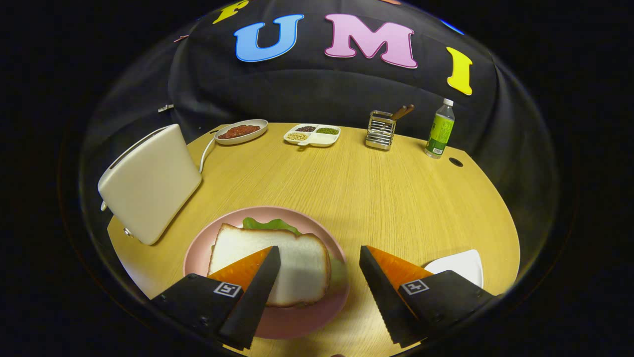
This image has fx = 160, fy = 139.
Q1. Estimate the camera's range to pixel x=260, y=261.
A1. 11.1 cm

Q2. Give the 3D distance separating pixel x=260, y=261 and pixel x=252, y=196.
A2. 18.2 cm

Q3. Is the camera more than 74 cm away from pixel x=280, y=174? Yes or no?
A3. No

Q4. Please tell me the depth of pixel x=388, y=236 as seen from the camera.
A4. 20.3 cm

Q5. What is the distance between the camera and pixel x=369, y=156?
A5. 39.2 cm

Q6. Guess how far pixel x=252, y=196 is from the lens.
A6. 27.5 cm

